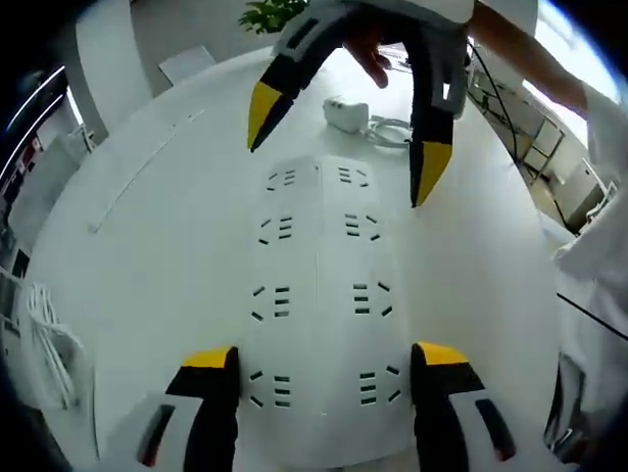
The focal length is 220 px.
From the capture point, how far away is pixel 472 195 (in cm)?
18.1

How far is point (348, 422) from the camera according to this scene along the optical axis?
70mm

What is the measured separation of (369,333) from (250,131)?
14.5cm

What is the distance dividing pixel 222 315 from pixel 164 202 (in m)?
0.15

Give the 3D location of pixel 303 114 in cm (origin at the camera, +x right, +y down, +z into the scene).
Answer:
(-1.6, -17.4, 27.4)

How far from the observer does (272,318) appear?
0.10 metres

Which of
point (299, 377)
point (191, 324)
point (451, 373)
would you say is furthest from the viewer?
point (191, 324)

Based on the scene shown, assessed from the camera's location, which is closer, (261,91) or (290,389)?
(290,389)

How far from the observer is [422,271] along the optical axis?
0.14 m

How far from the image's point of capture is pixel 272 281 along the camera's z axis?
114mm

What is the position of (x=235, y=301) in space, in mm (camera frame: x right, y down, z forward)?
(-54, 44, 134)

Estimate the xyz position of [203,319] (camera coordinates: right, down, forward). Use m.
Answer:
(-0.077, 0.056, 0.127)

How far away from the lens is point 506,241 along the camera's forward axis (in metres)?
0.15

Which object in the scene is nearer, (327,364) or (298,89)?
(327,364)

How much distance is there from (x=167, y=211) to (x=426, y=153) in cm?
23.2

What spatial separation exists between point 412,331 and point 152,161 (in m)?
0.38

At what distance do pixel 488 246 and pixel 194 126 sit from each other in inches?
17.36

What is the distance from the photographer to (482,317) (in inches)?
4.53

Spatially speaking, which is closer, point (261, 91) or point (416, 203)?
point (261, 91)

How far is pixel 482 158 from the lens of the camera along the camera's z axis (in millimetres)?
222

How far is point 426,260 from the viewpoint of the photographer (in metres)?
0.14

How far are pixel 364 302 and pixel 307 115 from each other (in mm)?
266

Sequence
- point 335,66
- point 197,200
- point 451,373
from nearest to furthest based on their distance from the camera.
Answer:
1. point 451,373
2. point 197,200
3. point 335,66
